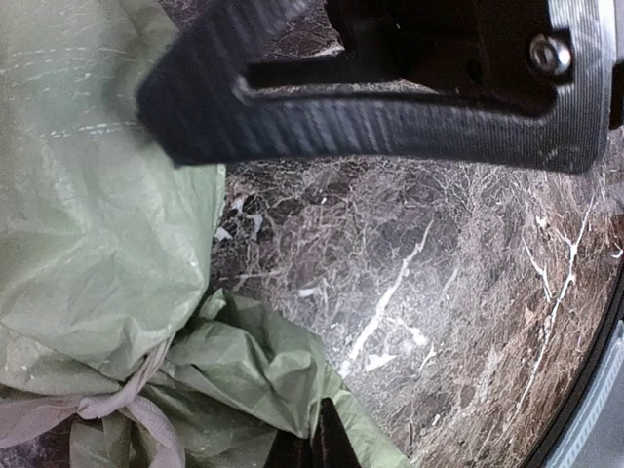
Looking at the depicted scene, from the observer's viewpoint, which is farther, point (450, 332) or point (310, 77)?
point (450, 332)

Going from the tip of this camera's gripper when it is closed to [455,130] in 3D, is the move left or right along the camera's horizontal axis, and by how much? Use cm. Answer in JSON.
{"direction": "right", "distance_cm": 2.1}

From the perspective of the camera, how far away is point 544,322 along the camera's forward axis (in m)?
0.224

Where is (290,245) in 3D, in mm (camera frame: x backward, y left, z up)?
(-158, 6, -5)

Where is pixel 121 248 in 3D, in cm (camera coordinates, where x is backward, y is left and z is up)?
(-6.6, 4.0, -0.3)

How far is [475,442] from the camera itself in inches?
7.40

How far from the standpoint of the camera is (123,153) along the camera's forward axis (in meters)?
0.065

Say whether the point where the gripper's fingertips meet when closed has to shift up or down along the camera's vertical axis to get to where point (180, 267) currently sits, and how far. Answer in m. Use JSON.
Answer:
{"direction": "up", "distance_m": 0.046}

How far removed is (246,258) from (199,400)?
0.217 ft

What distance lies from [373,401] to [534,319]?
158mm

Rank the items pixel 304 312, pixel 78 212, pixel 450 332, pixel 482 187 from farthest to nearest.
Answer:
pixel 482 187, pixel 450 332, pixel 304 312, pixel 78 212

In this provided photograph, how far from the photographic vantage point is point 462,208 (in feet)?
0.653

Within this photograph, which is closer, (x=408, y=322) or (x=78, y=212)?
(x=78, y=212)

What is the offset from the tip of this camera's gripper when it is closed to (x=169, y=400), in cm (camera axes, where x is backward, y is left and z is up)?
(-1.4, 5.2, -0.7)

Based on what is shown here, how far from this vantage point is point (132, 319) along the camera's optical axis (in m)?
0.072

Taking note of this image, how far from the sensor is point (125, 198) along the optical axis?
0.216ft

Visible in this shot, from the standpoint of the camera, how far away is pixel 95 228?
0.060 metres

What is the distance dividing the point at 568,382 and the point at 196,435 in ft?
1.110

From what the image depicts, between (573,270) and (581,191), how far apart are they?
91 mm

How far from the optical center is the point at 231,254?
0.488 ft

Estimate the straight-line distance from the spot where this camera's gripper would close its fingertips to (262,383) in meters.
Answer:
0.021

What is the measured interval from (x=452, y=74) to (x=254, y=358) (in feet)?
0.364

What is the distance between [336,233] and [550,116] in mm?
128

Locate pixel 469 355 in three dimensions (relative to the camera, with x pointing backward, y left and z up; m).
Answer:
(-0.190, -0.108, -0.078)

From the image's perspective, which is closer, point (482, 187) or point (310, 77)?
point (310, 77)

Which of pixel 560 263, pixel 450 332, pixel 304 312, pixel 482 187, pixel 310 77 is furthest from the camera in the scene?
pixel 560 263

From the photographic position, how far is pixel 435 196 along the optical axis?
0.191 m
